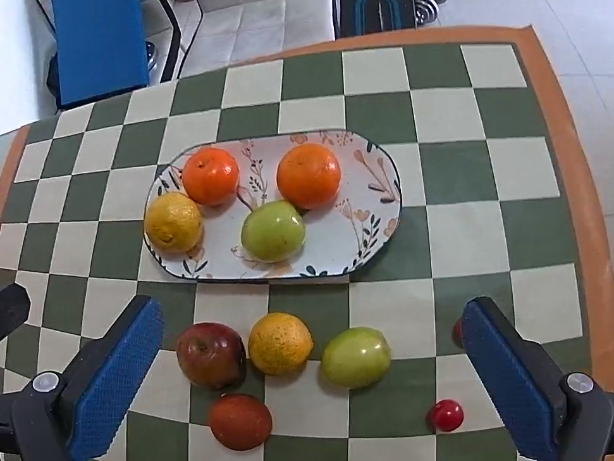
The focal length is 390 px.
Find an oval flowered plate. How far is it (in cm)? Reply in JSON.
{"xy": [368, 203], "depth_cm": 38.6}
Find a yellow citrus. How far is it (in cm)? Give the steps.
Location: (173, 222)
Endpoints: (173, 192), (173, 255)
Apparent size = 255 - 192 = 63 px
Actual size: about 6.3 cm
Depth = focal length * actual size / apparent size = 390 * 6.3 / 63 = 39.0 cm
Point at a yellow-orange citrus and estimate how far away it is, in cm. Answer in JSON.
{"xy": [281, 344], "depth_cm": 30.0}
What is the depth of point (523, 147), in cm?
38.9
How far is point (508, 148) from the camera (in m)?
0.393
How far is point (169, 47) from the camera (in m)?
1.044
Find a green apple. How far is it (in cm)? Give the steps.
Location: (273, 230)
Endpoints: (244, 250), (301, 217)
Apparent size = sqrt((301 - 244)^2 + (250 - 217)^2) = 66 px
Actual size: about 6.0 cm
Depth = focal length * actual size / apparent size = 390 * 6.0 / 66 = 35.5 cm
